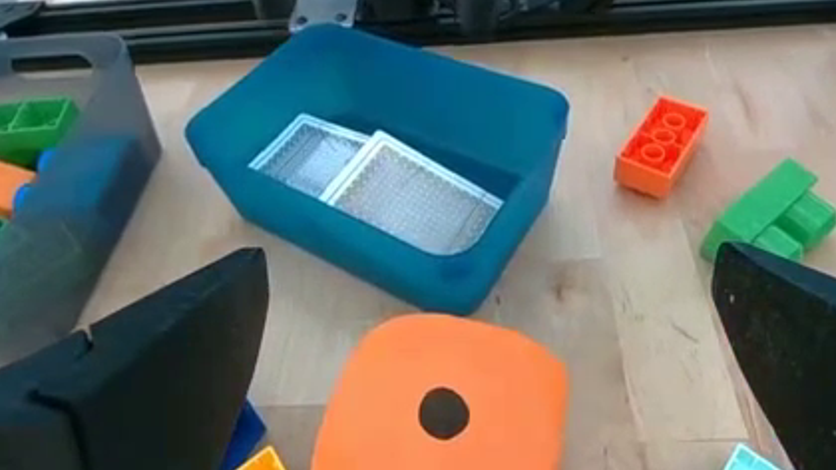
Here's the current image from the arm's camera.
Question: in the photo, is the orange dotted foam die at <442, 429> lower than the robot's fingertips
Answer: Yes.

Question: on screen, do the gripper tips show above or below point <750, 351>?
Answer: Above.

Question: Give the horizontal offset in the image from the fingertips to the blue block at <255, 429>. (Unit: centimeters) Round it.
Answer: Left: 9 cm.

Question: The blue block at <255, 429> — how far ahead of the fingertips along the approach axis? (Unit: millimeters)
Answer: 134 mm.

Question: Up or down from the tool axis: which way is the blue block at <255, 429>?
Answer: Down.

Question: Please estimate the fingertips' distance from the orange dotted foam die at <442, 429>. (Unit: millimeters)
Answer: 125 mm.

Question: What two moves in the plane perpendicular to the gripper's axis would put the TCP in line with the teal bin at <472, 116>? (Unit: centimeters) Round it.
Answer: Right: 2 cm and down: 6 cm.

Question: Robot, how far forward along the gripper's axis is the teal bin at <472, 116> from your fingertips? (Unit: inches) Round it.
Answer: 11 in.

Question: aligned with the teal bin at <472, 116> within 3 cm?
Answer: No.

